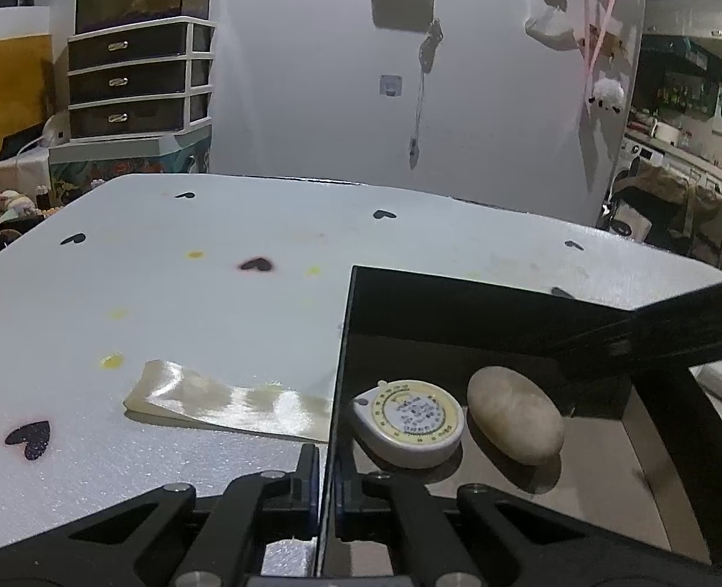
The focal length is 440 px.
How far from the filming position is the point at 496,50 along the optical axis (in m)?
0.97

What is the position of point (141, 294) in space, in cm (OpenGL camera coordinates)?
(-17.0, 0.3, -31.6)

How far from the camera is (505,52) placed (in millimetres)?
970

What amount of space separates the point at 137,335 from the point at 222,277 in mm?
98

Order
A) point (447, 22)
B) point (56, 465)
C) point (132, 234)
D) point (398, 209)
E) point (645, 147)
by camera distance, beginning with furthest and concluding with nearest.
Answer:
1. point (645, 147)
2. point (447, 22)
3. point (398, 209)
4. point (132, 234)
5. point (56, 465)

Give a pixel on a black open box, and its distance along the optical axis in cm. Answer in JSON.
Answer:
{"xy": [684, 424], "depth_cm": 18.8}

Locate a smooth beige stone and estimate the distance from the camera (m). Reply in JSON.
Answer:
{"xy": [516, 415], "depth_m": 0.206}

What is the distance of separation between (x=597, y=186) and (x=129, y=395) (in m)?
1.26

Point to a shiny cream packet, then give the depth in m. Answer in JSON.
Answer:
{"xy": [235, 403], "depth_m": 0.228}

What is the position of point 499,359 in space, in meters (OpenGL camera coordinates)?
(0.085, -0.039, -0.257)

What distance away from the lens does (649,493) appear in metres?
0.20

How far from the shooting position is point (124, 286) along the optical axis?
0.32m

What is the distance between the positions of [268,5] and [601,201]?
104.5 cm

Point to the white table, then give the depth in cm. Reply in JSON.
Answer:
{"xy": [153, 276], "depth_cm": 34.1}

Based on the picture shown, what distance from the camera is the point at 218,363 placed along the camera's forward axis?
25.6cm

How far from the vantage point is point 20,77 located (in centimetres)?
85.2

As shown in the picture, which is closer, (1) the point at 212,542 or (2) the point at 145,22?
(1) the point at 212,542

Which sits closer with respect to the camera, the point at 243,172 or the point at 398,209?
the point at 398,209

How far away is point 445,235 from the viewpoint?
487 millimetres

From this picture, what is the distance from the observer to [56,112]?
1041 mm

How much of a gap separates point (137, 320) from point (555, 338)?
280 mm
